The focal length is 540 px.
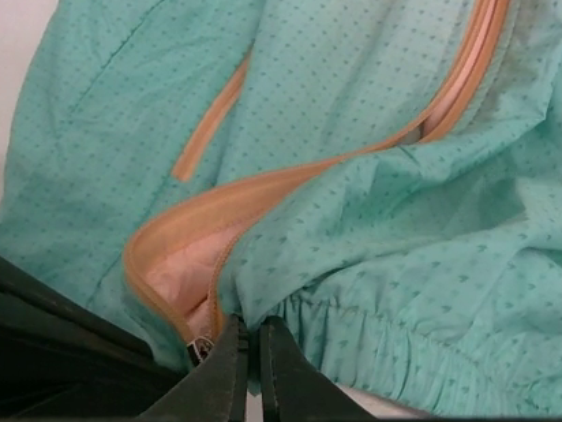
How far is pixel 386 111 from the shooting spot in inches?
10.48

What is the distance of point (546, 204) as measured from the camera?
0.236m

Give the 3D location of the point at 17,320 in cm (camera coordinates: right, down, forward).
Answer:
(-6.4, 2.6, 12.6)

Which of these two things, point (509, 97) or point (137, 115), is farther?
point (137, 115)

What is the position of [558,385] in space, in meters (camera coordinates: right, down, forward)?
(0.117, 0.074, 0.225)

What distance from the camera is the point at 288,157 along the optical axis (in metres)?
0.271

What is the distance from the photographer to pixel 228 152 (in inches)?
10.76

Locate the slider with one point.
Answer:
(198, 350)

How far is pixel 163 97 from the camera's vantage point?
0.307m

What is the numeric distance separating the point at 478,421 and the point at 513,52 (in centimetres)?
25.3

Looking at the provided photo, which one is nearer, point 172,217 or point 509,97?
point 172,217

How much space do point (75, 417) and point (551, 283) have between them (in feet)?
0.622

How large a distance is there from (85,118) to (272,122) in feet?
0.375

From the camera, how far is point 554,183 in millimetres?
248

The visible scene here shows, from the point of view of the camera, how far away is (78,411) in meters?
0.145

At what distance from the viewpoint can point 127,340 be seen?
154mm

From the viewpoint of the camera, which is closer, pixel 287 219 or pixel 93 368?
pixel 93 368

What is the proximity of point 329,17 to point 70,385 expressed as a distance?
0.223m
